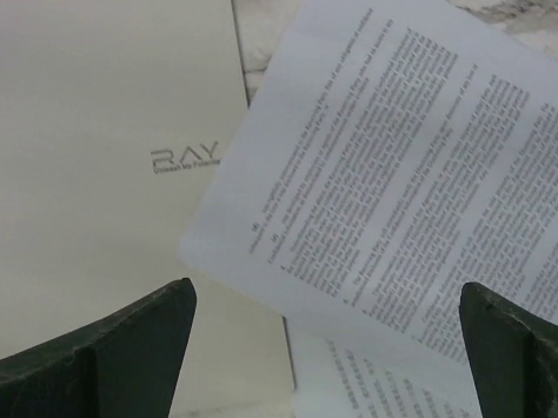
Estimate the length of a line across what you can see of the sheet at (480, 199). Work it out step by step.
Actual size ~ 20.7 cm
Opposite edges: (396, 371), (550, 60)
Size in pixels = sqrt((550 - 396)**2 + (371 - 60)**2) = 347 px
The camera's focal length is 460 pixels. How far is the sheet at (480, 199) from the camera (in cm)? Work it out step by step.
Distance = focal length * actual size / size in pixels = 460 * 20.7 / 347 = 27.4 cm
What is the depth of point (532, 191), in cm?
27.2
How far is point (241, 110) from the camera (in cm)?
27.3
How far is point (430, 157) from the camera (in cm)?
27.3
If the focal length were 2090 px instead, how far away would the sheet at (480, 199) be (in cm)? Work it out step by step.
Distance = focal length * actual size / size in pixels = 2090 * 20.7 / 347 = 124.7 cm
